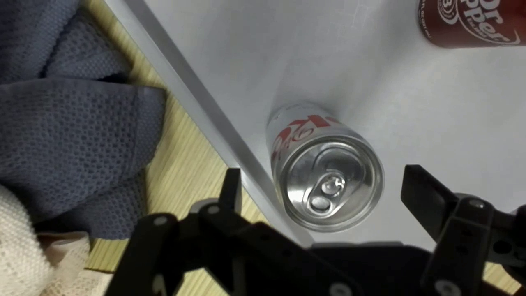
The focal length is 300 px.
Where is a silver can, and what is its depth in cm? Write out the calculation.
Pixel: (327, 169)
Edges: (273, 178), (374, 152)
Size in pixels = √((374 - 273)² + (178 - 152)²) = 104 px
Actual size ≈ 5.2 cm
Depth = focal length · actual size / size in pixels = 300 · 5.2 / 104 = 15.0 cm
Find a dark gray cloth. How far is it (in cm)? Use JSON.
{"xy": [81, 123], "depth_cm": 21.2}
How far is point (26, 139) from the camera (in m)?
0.21
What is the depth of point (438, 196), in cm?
12.7
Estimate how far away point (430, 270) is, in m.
0.07
